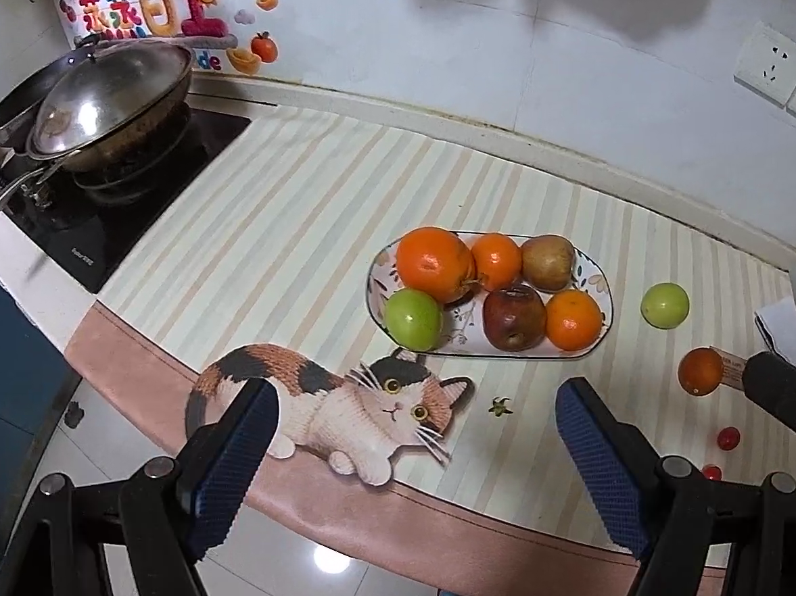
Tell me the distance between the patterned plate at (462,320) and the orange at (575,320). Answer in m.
0.120 m
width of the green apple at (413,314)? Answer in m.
0.056 m
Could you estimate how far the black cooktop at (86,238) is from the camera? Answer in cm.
50.6 cm
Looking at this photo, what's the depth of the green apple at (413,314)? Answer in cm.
38.0 cm
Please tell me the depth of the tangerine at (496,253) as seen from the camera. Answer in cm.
42.9 cm
